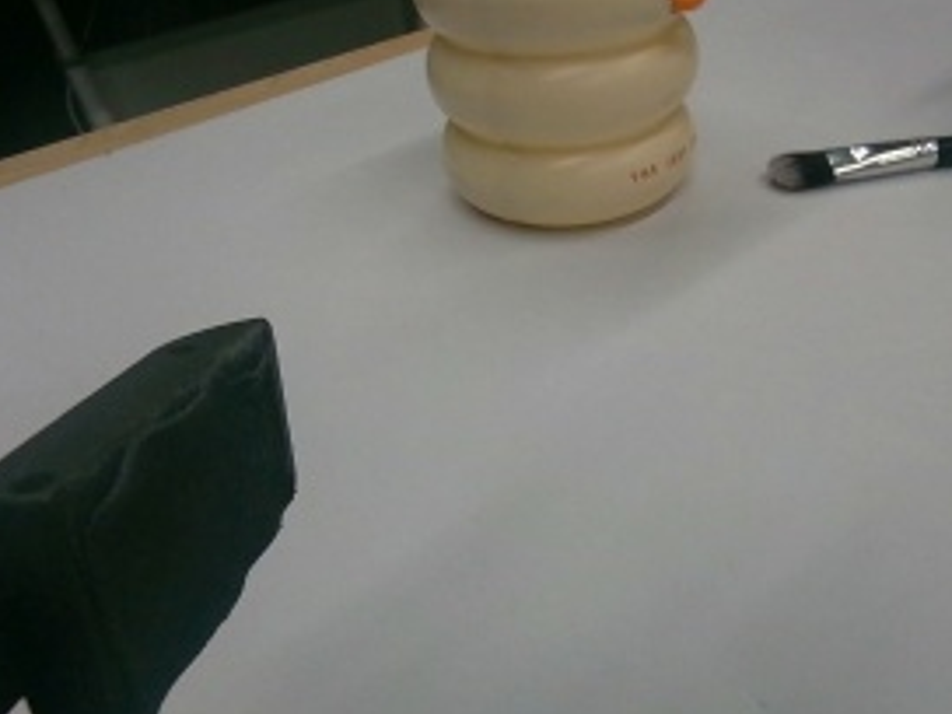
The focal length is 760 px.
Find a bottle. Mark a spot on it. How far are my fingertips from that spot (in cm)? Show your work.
Where the fingertips would meet: at (652, 399), depth ≈ 11.2 cm
Bottle: at (565, 43), depth ≈ 24.6 cm
Ahead = object depth - fingertip depth = 24.6 - 11.2 = 13.4 cm
Right of the fingertips ≈ -1.6 cm
Down from the fingertips ≈ -11.3 cm
Distance = sqrt(ahead^2 + right^2 + down^2) = sqrt(13.4^2 + (-1.6)^2 + (-11.3)^2) = 17.6 cm
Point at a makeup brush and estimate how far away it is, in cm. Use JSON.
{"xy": [803, 169], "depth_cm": 30.6}
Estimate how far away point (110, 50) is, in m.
1.454
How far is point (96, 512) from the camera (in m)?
0.061
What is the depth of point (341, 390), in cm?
23.0
